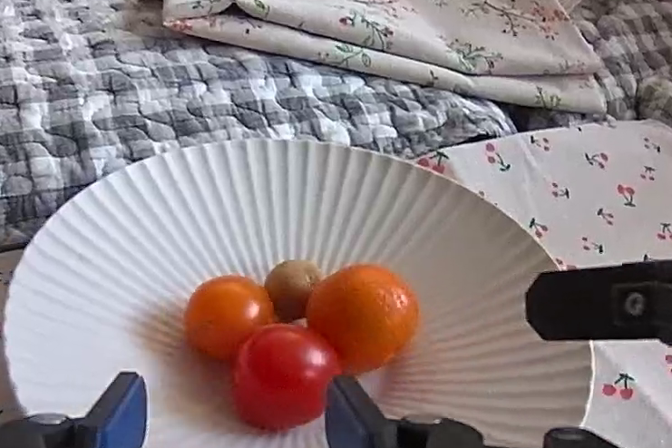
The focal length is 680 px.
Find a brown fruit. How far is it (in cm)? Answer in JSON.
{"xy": [292, 280], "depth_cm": 27.2}
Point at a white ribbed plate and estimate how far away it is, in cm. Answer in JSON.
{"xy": [101, 289], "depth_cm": 26.0}
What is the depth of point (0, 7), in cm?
42.2
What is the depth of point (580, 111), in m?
0.42
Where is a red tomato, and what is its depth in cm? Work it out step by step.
Pixel: (287, 366)
Opposite edges: (287, 325), (287, 428)
Size in the image = 428 - 325 = 103 px
Physical size ≈ 3.6 cm
Distance from the camera = focal length * physical size / size in the image = 680 * 3.6 / 103 = 23.8 cm
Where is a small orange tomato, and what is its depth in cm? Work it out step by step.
Pixel: (227, 309)
Opposite edges: (191, 345), (258, 285)
Size in the image = sqrt((258 - 191)^2 + (345 - 285)^2) = 90 px
Physical size ≈ 3.4 cm
Distance from the camera = focal length * physical size / size in the image = 680 * 3.4 / 90 = 25.7 cm
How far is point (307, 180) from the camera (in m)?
0.32
